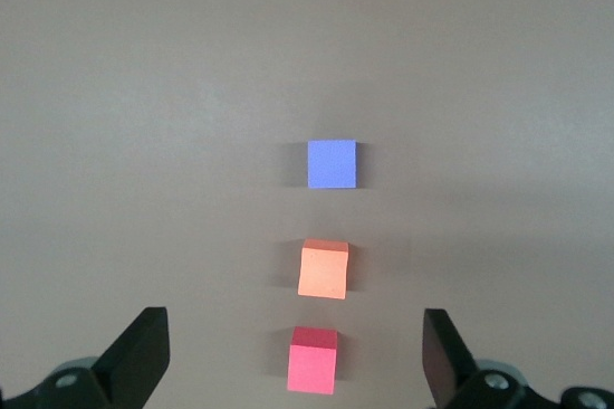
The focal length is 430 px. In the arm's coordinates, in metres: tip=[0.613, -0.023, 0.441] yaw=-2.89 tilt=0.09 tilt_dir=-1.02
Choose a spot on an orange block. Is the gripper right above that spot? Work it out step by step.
Orange block: at (325, 257)
Going straight down, the gripper lands at: (324, 213)
Offset right in the picture ≈ 0.002 m
Offset up in the picture ≈ -0.050 m
Picture right, in the arm's axes = (cos(yaw), sin(yaw)) = (cos(-2.89), sin(-2.89)) = (-0.969, -0.249)
Picture up, in the arm's axes = (-sin(yaw), cos(yaw)) = (0.249, -0.969)
Move = offset right × picture right + offset up × picture up = 0.002 × (-0.969, -0.249) + (-0.050) × (0.249, -0.969) = (-0.014, 0.048) m
New position = tip + move = (0.613, -0.023) + (-0.014, 0.048) = (0.599, 0.025) m
Distance to move = √((-0.014)² + 0.048²) = 0.050 m
Lined up (within 0.02 m)? 0.050 ≥ 0.02, so no
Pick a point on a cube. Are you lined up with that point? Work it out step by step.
Cube: at (313, 349)
Going straight down, the gripper lands at: (324, 213)
Offset right in the picture ≈ -0.016 m
Offset up in the picture ≈ -0.172 m
Picture right, in the arm's axes = (cos(yaw), sin(yaw)) = (cos(-2.89), sin(-2.89)) = (-0.969, -0.249)
Picture up, in the arm's axes = (-sin(yaw), cos(yaw)) = (0.249, -0.969)
Move = offset right × picture right + offset up × picture up = -0.016 × (-0.969, -0.249) + (-0.172) × (0.249, -0.969) = (-0.027, 0.171) m
New position = tip + move = (0.613, -0.023) + (-0.027, 0.171) = (0.586, 0.148) m
Distance to move = √((-0.027)² + 0.171²) = 0.173 m
Lined up (within 0.02 m)? 0.173 ≥ 0.02, so no
